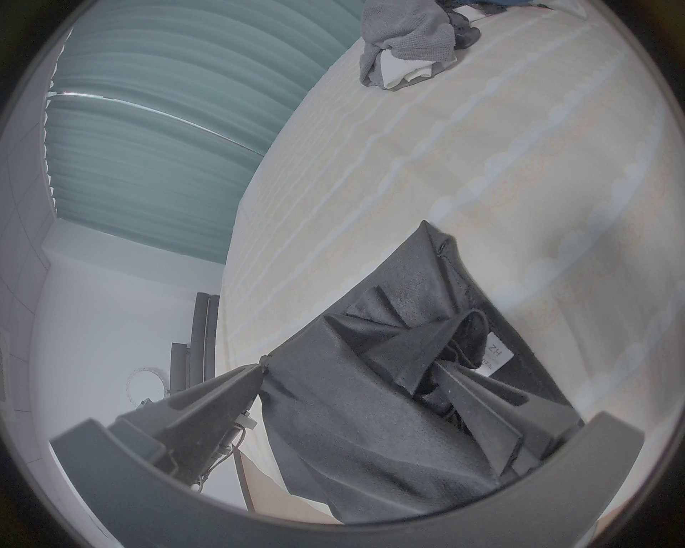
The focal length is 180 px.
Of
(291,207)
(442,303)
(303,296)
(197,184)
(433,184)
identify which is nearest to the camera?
(442,303)

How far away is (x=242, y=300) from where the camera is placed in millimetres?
500

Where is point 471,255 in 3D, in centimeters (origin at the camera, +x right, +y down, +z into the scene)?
(8.7, -1.2, 10.8)

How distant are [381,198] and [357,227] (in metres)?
0.040

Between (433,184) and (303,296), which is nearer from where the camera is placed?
(433,184)

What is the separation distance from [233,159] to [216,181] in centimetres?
28.9

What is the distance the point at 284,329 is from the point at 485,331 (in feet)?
0.855

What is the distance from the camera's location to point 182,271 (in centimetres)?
185.8

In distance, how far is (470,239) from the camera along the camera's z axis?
0.111 m

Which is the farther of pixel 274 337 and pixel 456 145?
pixel 274 337

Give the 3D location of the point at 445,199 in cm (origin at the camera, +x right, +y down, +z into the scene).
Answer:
(8.1, -6.0, 13.0)

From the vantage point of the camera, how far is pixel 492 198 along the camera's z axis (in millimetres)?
102

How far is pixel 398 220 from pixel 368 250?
0.138ft

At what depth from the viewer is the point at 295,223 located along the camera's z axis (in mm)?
330

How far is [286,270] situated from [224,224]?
6.439 feet

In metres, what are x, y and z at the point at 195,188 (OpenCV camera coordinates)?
(-1.352, -0.788, 1.324)

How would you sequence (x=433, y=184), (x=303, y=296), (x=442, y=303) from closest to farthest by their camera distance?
(x=442, y=303) → (x=433, y=184) → (x=303, y=296)

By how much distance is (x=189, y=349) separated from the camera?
5.232 ft

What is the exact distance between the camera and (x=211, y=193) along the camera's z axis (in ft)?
4.653

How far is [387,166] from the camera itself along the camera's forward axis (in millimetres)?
184

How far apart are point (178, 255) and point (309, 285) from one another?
2649mm

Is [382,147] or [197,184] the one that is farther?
[197,184]

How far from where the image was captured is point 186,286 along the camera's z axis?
72.11 inches
